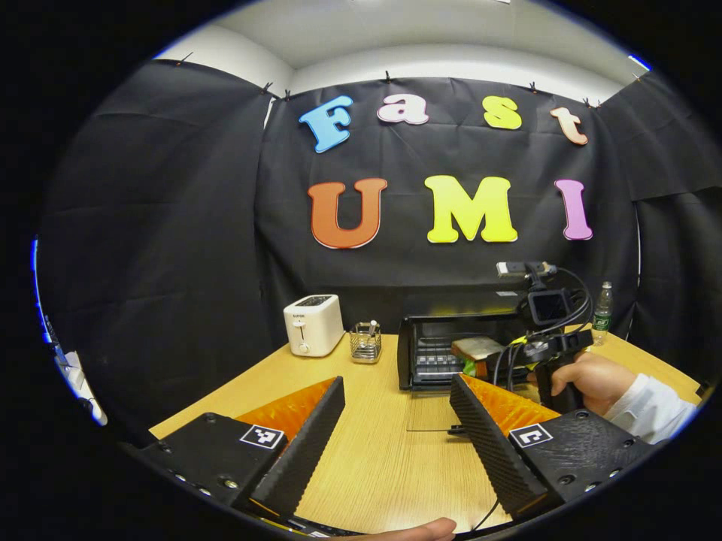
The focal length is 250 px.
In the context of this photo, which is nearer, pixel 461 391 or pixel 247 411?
pixel 461 391

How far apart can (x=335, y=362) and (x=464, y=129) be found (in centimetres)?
106.5

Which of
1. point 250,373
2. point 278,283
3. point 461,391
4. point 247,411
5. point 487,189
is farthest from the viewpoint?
point 278,283

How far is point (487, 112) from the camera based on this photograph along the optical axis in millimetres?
721

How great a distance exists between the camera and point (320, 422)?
0.09 m

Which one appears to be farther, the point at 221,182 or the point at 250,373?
the point at 221,182

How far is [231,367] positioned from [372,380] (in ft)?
2.01

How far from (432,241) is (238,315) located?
2.584 feet

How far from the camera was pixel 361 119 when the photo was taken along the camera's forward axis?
0.86 metres

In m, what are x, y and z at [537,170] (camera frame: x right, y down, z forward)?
(0.682, -0.472, 0.688)

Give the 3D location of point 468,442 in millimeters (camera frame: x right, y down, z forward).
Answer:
(153, 309, 254)

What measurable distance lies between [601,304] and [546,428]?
2.279 feet

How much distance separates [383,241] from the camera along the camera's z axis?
84.4 cm

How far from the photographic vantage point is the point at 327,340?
2.035ft

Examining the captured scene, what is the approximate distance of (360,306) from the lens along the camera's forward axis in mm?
852

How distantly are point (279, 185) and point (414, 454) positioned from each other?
1032mm

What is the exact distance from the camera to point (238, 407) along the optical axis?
367 millimetres

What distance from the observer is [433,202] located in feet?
2.67

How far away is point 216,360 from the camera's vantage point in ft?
2.35

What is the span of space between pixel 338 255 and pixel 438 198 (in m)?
0.43

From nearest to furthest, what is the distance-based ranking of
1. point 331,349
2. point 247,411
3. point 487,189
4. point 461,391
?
point 461,391 → point 247,411 → point 331,349 → point 487,189

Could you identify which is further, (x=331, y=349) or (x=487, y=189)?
(x=487, y=189)

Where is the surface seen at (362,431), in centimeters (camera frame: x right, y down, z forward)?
(-1.1, 30.7, 32.0)
